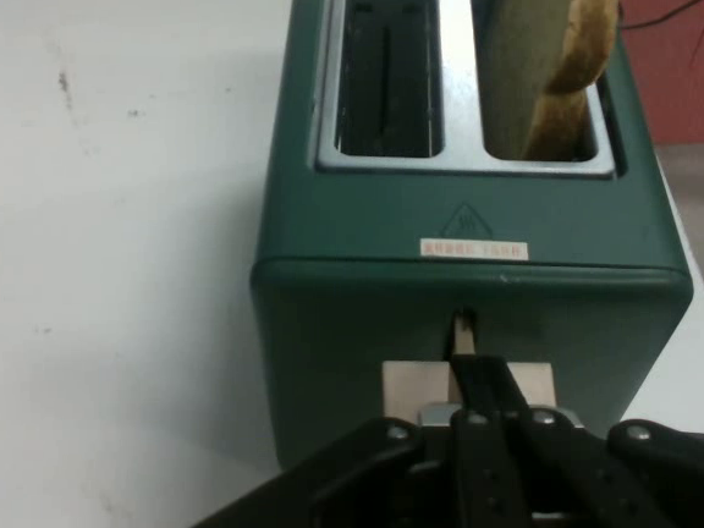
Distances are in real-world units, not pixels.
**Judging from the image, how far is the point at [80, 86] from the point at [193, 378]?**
24.0 cm

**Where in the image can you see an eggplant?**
I can't tell, because I don't see any eggplant.

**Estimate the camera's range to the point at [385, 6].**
33.5 cm

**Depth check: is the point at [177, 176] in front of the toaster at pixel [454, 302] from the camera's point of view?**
no

